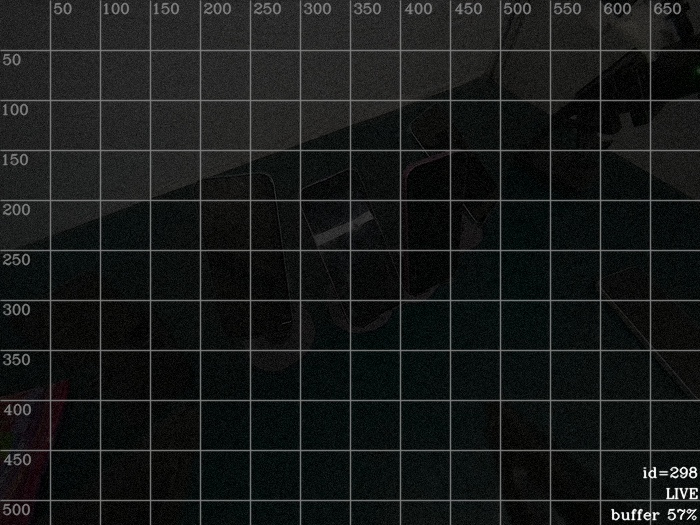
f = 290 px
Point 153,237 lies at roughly 17.1 inches from the camera.
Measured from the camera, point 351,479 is 11.2 inches away.
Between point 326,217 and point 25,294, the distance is 16.8 inches.
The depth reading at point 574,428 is 12.3 inches.
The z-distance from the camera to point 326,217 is 11.6 inches.
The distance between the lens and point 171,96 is 15.8 inches.
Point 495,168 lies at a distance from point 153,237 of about 22.5 inches.
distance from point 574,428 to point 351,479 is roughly 9.1 inches
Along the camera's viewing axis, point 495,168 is 20.6 inches out.
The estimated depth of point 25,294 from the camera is 14.9 inches.
